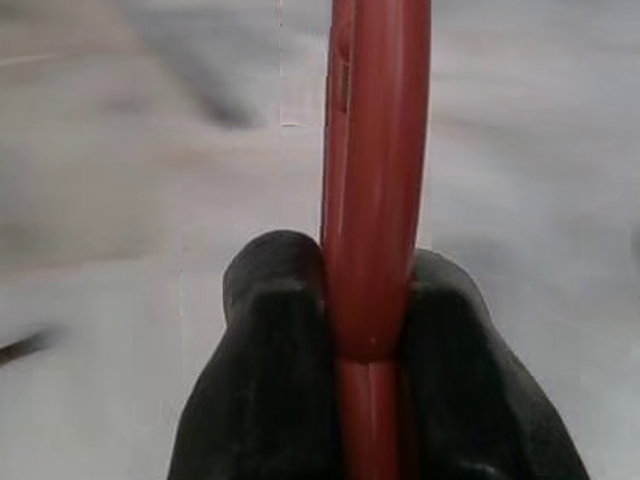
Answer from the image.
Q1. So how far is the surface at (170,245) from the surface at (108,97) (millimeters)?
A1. 227

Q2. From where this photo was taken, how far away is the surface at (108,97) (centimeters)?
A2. 84.3

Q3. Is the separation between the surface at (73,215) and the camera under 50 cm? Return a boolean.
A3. False

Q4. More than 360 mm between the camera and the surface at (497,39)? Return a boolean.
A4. True

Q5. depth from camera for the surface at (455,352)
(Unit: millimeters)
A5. 65

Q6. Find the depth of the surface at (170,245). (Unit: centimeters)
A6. 80.3

